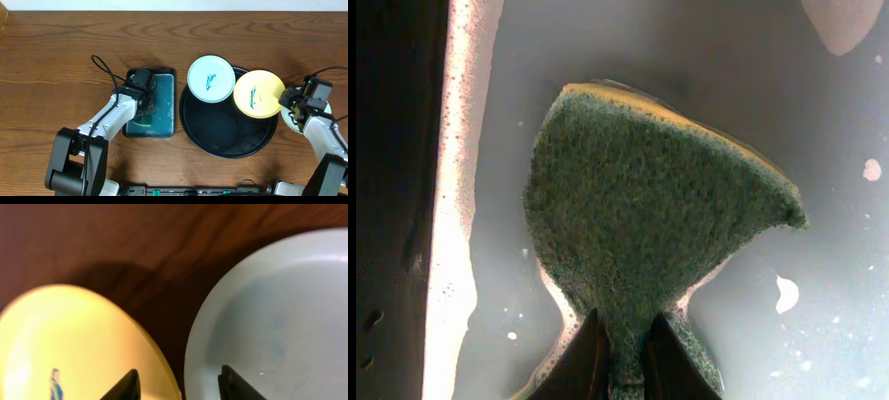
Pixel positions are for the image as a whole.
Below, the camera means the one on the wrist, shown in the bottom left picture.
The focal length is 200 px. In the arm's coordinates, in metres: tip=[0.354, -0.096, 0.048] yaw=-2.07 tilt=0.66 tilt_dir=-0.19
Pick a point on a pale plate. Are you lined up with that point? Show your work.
Pale plate: at (285, 318)
Going straight down, the gripper lands at: (188, 374)
Gap right in the picture ≈ 0.068 m
Gap up in the picture ≈ 0.037 m
Picture right, in the arm's axes = (cos(yaw), sin(yaw)) = (cos(-2.07), sin(-2.07)) = (-0.479, -0.878)
Picture up, in the arm's axes = (-sin(yaw), cos(yaw)) = (0.878, -0.479)
Move = gap right × picture right + gap up × picture up = 0.068 × (-0.479, -0.878) + 0.037 × (0.878, -0.479) = (0.000, -0.077) m
Target = tip + move = (0.354, -0.096) + (0.000, -0.077) = (0.354, -0.173) m
Distance to move = √(0.000² + (-0.077)²) = 0.077 m
Lined up (within 0.02 m)? 0.077 ≥ 0.02, so no
